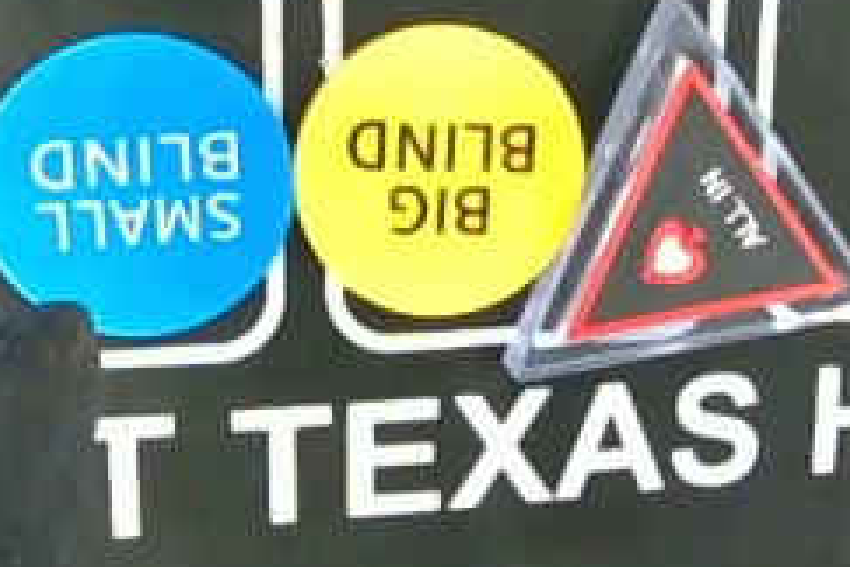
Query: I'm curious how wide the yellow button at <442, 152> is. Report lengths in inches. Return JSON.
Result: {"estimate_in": 1.9}
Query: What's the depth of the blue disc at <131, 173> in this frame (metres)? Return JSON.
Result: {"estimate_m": 0.221}
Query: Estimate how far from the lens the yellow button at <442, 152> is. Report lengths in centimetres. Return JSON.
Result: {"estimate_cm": 23.3}
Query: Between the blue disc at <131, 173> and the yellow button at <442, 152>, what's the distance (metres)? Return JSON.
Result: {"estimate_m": 0.051}
